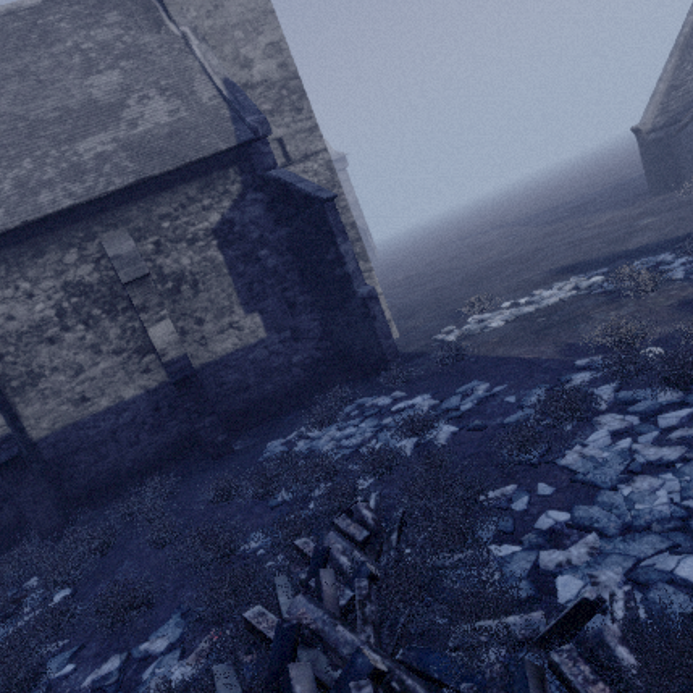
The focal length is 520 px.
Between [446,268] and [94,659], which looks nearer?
[94,659]

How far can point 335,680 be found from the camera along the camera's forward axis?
406cm

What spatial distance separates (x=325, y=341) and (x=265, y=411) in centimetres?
261

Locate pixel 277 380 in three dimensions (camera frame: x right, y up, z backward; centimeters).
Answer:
(-197, -101, -1439)

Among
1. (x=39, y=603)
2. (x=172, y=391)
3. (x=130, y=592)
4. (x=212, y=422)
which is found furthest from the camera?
(x=172, y=391)

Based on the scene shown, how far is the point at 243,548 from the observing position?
744 centimetres

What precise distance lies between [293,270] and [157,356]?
170 inches

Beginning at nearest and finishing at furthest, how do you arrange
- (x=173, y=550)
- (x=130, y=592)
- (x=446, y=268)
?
(x=130, y=592) < (x=173, y=550) < (x=446, y=268)

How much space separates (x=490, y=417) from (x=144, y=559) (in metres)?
6.50

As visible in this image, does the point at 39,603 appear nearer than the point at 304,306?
Yes

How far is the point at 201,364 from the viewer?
13.7 metres

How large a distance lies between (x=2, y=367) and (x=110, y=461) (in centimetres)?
339

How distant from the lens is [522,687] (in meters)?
3.47

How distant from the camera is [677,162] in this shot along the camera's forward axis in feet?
80.9

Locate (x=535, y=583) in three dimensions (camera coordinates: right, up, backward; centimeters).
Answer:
(177, -225, -475)

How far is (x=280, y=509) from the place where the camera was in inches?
329

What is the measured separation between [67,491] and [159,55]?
12078 mm

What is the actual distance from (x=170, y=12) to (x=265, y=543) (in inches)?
599

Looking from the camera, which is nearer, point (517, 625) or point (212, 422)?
point (517, 625)

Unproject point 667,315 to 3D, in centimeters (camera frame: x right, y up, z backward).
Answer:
(603, 52, -1014)

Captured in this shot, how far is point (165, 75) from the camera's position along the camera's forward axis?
1466cm

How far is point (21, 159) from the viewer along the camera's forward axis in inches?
511

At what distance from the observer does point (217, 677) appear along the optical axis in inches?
174
